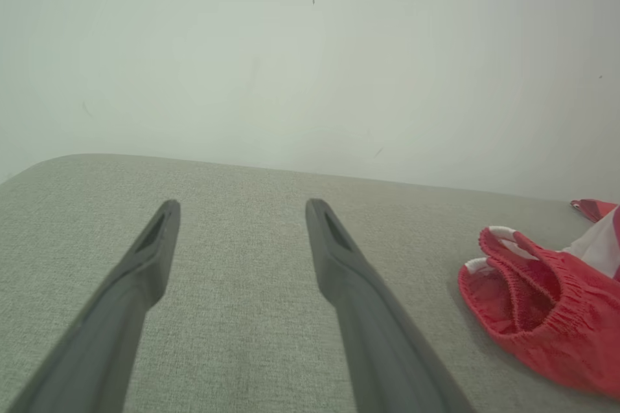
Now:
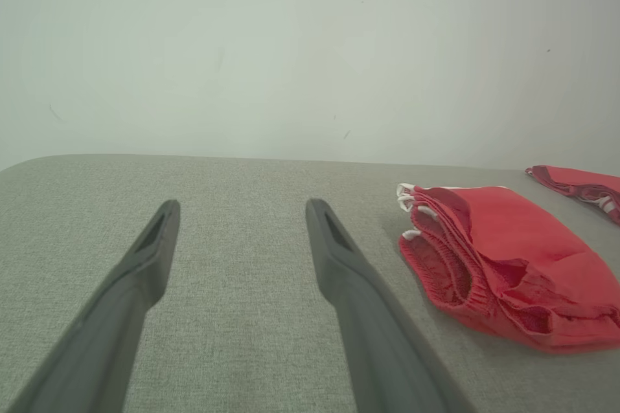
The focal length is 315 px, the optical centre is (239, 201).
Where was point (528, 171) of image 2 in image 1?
[573, 204]
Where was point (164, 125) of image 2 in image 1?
[195, 130]
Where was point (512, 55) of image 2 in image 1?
[563, 80]
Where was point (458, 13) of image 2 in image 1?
[510, 33]
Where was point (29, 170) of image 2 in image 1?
[60, 168]
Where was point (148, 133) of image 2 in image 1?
[178, 136]
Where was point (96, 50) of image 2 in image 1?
[134, 50]
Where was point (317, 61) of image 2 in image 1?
[357, 73]
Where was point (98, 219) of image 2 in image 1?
[129, 227]
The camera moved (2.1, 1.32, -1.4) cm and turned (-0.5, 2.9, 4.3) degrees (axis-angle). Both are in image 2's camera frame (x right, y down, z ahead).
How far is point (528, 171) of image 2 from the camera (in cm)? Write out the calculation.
Match in image 1: (573, 204)
Lens distortion: too large to triangulate
Depth by eye ≈ 51.8 cm
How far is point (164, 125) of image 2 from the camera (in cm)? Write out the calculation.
Match in image 1: (195, 130)
Lens distortion: small
Corrected for the turn = (195, 130) rotated by (0.5, -2.9, -4.3) degrees = (173, 131)
Disparity in x = 173 - 164 = 9 px, too small to triangulate
Depth by eye ≈ 63.0 cm
